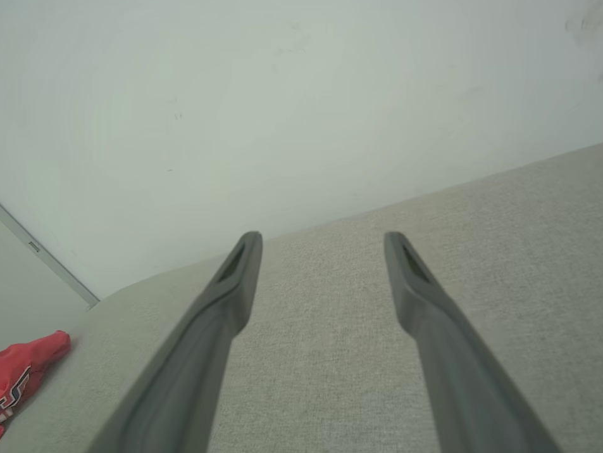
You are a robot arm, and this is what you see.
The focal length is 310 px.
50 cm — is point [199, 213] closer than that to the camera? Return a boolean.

false

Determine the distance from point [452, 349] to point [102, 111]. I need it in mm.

Straight line: 826 mm.

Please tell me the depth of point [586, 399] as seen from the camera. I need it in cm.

Close to 16.4 cm.

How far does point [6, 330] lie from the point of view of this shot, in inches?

Its depth is about 33.7 in.

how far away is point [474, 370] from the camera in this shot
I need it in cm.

Looks like 6.0 cm.

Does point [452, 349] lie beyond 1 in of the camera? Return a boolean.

true

